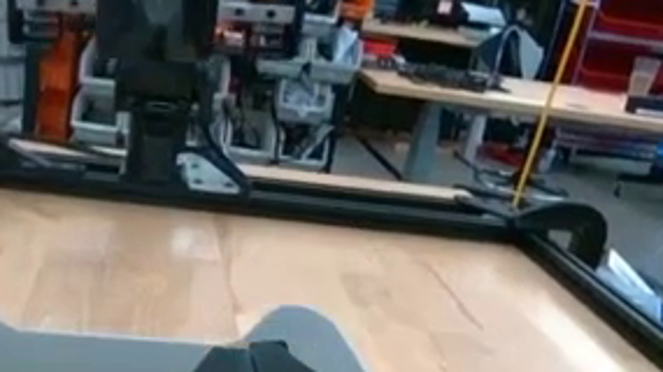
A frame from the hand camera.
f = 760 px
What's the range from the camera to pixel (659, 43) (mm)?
3880
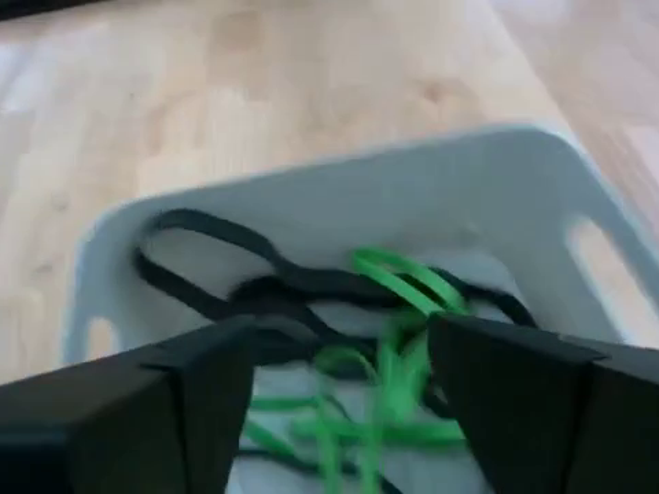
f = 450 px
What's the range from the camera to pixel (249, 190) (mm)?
160
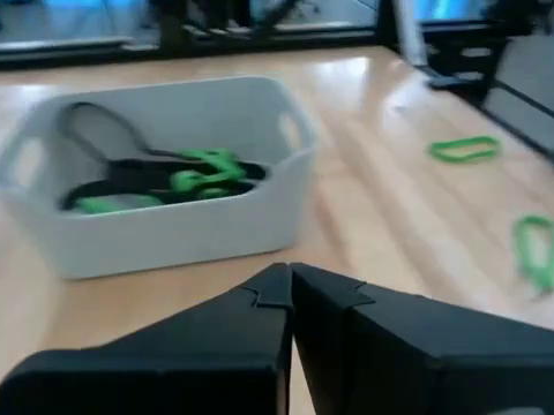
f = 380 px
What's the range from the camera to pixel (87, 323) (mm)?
214
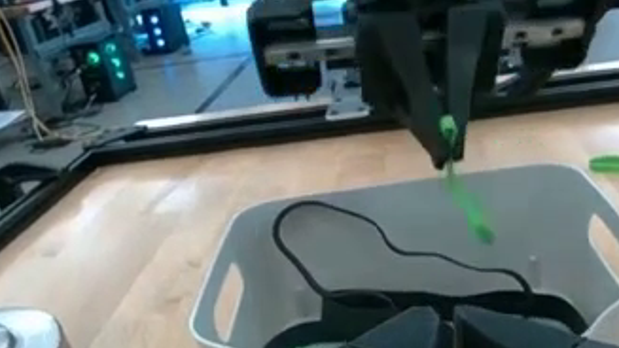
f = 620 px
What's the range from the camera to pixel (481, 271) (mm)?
348
